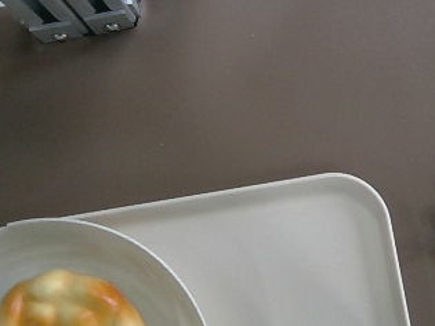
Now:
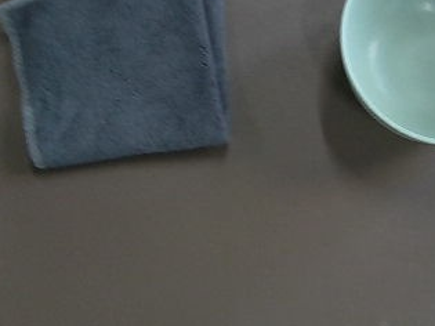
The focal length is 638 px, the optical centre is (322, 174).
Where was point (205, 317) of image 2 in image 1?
out of view
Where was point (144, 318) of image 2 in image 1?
out of view
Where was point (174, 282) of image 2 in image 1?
out of view
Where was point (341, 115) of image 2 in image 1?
out of view
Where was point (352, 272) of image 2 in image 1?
out of view
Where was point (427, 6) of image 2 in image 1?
out of view
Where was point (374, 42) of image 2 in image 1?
out of view
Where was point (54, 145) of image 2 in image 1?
out of view
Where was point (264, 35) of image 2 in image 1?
out of view
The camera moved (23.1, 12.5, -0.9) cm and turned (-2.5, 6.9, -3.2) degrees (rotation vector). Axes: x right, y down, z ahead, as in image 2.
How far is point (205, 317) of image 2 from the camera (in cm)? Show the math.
In image 1: out of view, so can't triangulate
Estimated depth ~ 40.6 cm
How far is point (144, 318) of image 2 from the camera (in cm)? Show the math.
In image 1: out of view, so can't triangulate
Estimated depth ~ 40.1 cm
